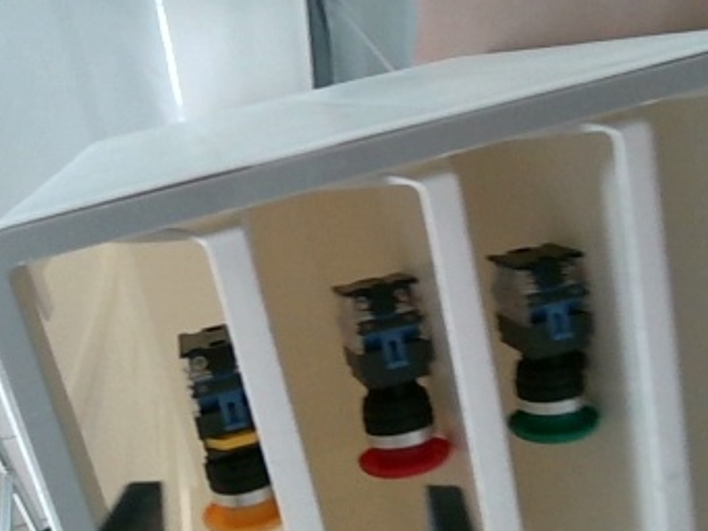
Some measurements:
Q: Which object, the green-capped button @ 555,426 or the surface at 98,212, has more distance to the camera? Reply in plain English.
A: Ranking the green-capped button @ 555,426 and the surface at 98,212 by depth, the farther comes out as the green-capped button @ 555,426.
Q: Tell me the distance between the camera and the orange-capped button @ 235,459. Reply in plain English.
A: The camera depth at the orange-capped button @ 235,459 is 30.2 centimetres.
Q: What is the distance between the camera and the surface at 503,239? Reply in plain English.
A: The depth of the surface at 503,239 is 34.1 centimetres.
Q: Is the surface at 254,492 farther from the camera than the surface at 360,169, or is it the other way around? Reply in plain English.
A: Of the surface at 254,492 and the surface at 360,169, the more remote from the camera is the surface at 254,492.
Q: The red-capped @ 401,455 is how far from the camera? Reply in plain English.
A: From where the picture was taken, the red-capped @ 401,455 is about 32.4 centimetres away.
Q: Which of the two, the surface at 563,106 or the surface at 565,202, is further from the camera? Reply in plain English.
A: In terms of distance to the camera, between the surface at 563,106 and the surface at 565,202 the larger belongs to the surface at 565,202.
